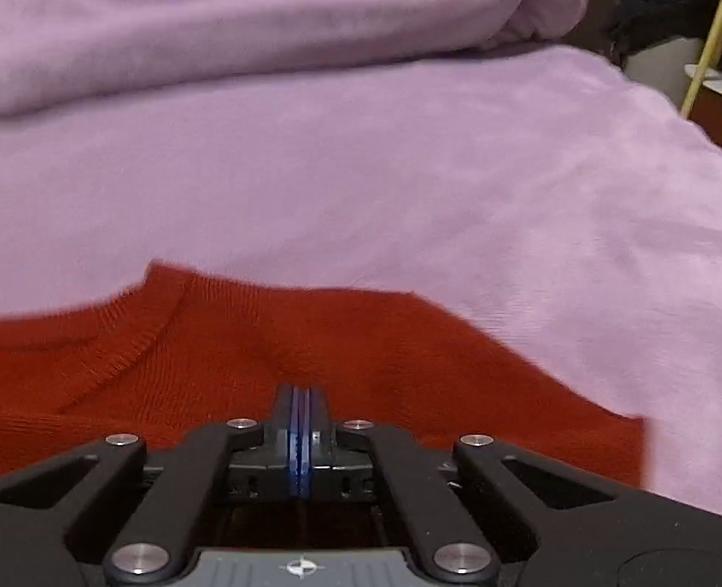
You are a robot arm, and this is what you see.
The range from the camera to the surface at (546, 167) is 13 inches.
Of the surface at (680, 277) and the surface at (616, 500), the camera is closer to the surface at (616, 500).
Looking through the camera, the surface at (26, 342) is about 8 inches away.
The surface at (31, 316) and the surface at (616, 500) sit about 9 inches from each other.
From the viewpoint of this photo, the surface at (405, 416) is 7 inches away.
